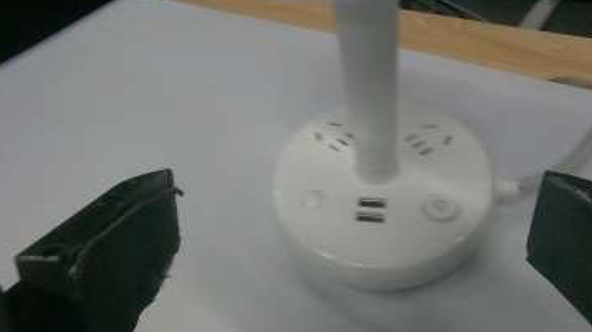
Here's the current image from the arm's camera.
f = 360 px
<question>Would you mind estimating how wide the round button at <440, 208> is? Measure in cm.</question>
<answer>1.7 cm.</answer>
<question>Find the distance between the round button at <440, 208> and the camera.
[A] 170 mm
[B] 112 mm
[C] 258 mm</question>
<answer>A</answer>
